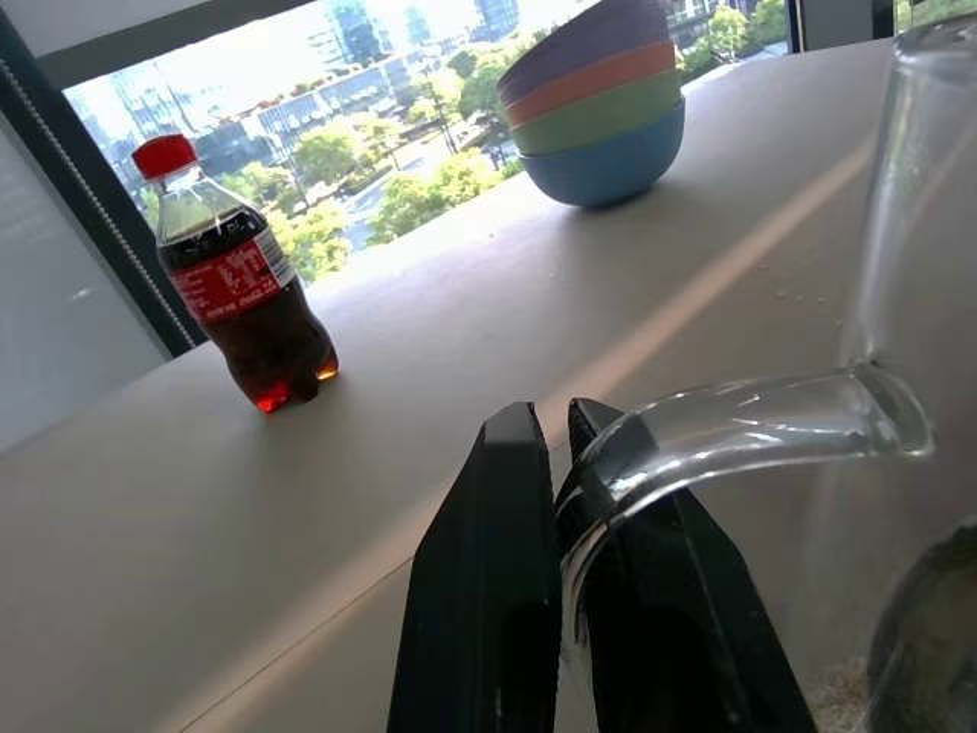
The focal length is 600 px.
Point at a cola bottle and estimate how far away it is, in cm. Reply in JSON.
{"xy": [225, 263], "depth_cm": 29.5}
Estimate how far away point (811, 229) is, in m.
0.301
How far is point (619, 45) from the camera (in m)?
0.375
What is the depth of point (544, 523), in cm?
6.6
